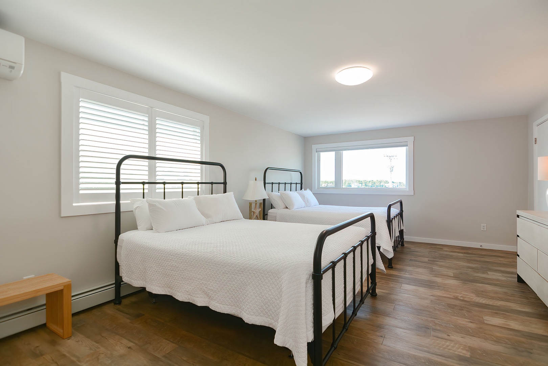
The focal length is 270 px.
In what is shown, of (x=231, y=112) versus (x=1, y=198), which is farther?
(x=231, y=112)

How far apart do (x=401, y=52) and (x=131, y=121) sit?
2.69 meters

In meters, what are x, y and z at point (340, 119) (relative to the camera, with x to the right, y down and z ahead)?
(1.17, -1.10, 4.73)

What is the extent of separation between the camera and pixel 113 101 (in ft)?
8.84

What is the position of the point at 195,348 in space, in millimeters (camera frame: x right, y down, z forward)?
(-539, 1130, 1846)

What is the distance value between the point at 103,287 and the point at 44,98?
1752 mm

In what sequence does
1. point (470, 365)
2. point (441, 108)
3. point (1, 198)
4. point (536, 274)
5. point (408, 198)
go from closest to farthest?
1. point (470, 365)
2. point (1, 198)
3. point (536, 274)
4. point (441, 108)
5. point (408, 198)

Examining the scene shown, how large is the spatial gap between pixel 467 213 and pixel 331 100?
11.0ft

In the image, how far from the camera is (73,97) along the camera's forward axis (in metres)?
2.38

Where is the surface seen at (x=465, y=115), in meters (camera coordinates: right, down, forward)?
(3.14, -1.10, 4.44)

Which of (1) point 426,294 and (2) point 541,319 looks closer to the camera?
(2) point 541,319

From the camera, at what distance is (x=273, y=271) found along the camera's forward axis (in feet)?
5.11

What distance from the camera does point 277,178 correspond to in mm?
5367

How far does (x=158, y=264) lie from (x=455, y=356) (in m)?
2.16

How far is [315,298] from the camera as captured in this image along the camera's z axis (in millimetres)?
1439

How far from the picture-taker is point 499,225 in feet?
15.1

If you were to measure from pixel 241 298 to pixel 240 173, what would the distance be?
9.29 feet

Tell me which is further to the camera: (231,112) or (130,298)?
(231,112)

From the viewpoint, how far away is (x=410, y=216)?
208 inches

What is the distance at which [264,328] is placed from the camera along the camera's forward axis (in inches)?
82.6

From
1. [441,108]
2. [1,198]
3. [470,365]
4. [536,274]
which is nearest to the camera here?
[470,365]

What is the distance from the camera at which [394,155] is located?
546 centimetres

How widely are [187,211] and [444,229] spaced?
464 cm
